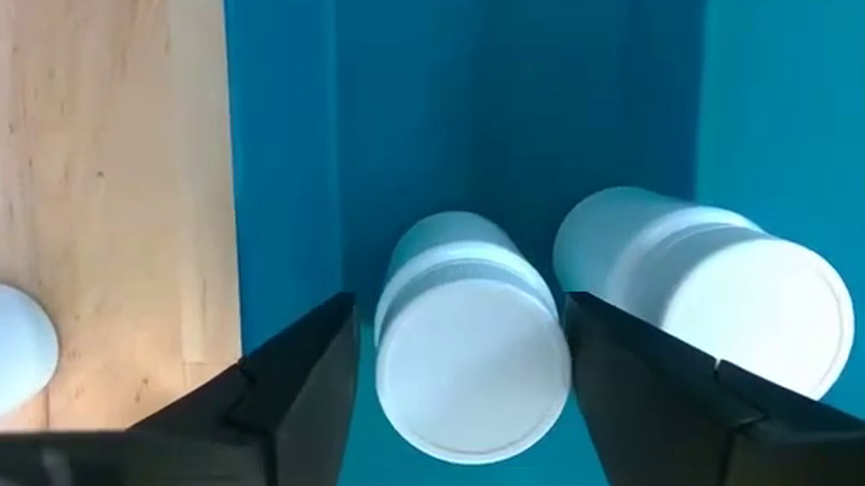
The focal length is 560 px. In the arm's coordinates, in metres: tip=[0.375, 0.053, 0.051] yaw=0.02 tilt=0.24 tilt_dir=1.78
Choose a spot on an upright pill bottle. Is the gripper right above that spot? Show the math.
Upright pill bottle: pixel (468, 333)
Where the gripper would land: (475, 323)
Gap right in the image ≈ -0.002 m
Gap up in the image ≈ 0.002 m
Image right, in the arm's axes = (cos(yaw), sin(yaw)) = (cos(0.02), sin(0.02)) = (1.000, 0.020)
Image up, in the arm's axes = (-sin(yaw), cos(yaw)) = (-0.020, 1.000)
Move = gap right × image right + gap up × image up = -0.002 × (1.000, 0.020) + 0.002 × (-0.020, 1.000) = (-0.002, 0.002) m
Goal = tip + move = (0.375, 0.053) + (-0.002, 0.002) = (0.373, 0.055) m
Distance to move = √((-0.002)² + 0.002²) = 0.003 m
Lined up (within 0.02 m)? 0.003 < 0.02, so yes
